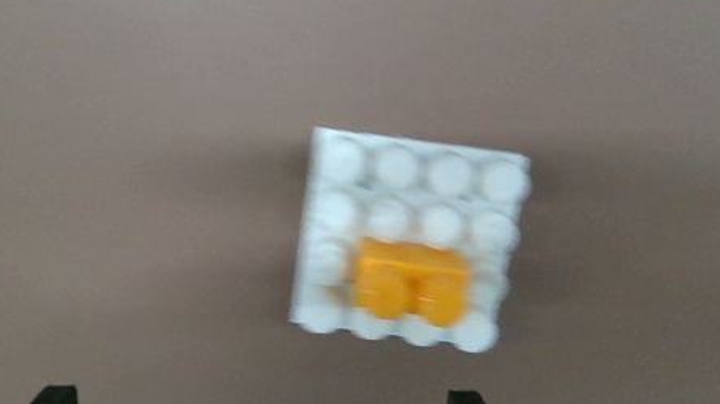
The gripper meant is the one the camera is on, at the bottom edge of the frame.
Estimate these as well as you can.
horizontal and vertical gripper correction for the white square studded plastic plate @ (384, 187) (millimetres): 58 to the right, then 31 up
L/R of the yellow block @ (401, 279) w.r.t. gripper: right
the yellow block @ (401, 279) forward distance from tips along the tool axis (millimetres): 185
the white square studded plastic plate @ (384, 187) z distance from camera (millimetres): 375
